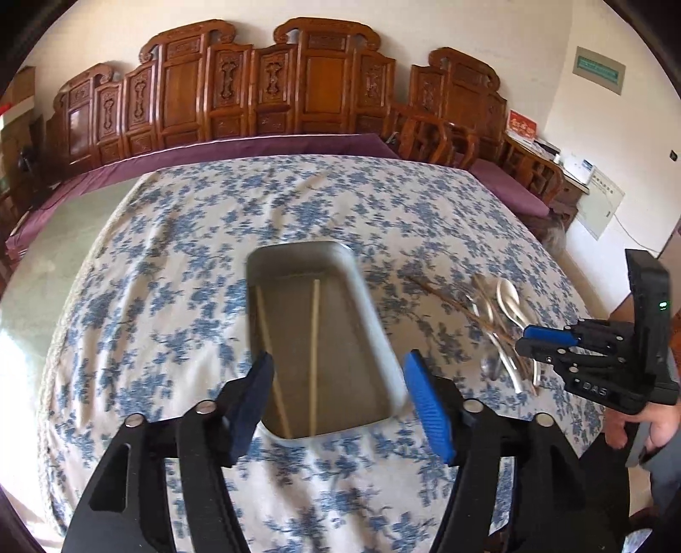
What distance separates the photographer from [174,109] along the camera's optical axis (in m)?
0.852

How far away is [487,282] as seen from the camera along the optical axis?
362mm

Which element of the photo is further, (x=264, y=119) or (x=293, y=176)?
(x=264, y=119)

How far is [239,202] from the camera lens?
0.442m

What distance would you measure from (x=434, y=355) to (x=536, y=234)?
4.201 ft

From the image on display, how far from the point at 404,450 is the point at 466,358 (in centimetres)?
13.8

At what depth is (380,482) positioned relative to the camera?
0.188m

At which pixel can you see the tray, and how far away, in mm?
[375, 323], 253 mm

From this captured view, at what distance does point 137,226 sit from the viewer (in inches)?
14.68

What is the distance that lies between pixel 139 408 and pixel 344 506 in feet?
0.735

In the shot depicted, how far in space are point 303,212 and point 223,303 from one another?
22.0 centimetres

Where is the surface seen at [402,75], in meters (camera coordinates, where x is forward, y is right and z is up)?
(1.016, 0.329, 1.138)

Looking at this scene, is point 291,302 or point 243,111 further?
point 243,111

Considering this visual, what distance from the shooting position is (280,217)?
42.1 cm

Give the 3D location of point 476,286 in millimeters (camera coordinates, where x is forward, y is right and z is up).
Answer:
(350, 202, 4)

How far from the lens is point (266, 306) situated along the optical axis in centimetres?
29.9

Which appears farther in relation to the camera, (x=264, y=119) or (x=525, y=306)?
(x=264, y=119)

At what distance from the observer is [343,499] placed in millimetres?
174
